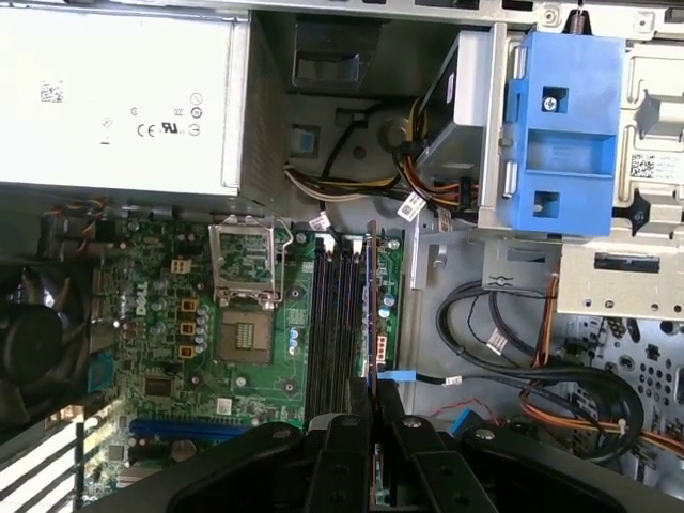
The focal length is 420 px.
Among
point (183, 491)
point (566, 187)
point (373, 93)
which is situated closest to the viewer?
point (183, 491)

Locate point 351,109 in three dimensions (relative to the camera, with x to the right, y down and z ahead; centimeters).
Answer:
(0.6, -12.0, 33.3)

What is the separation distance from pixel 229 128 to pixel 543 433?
12.53 inches

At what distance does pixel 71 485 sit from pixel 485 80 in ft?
1.324

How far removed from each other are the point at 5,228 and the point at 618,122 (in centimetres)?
31.7

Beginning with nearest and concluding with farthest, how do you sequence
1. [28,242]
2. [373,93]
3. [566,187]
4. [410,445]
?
[410,445] < [566,187] < [28,242] < [373,93]

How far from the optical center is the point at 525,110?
0.569ft

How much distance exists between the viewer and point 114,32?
0.604 feet

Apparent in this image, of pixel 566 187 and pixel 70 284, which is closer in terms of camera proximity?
pixel 566 187

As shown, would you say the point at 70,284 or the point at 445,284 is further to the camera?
the point at 445,284

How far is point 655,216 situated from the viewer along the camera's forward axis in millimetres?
179

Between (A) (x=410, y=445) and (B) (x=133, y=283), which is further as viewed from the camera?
(B) (x=133, y=283)

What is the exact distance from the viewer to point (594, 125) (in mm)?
172

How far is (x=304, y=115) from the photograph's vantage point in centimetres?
33.5

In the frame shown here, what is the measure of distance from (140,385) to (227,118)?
0.806 ft

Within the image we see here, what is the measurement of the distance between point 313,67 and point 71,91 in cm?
10.8

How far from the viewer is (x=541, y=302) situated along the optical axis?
0.337 m

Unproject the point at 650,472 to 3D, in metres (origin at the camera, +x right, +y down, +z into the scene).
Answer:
(0.189, 0.130, 0.257)

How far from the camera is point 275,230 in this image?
1.078ft

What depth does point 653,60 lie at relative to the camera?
182 millimetres

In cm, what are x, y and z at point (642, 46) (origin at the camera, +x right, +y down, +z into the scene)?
(13.0, -9.3, 18.2)

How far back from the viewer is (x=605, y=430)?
26.5cm

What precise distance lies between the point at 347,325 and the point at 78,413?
0.211 meters
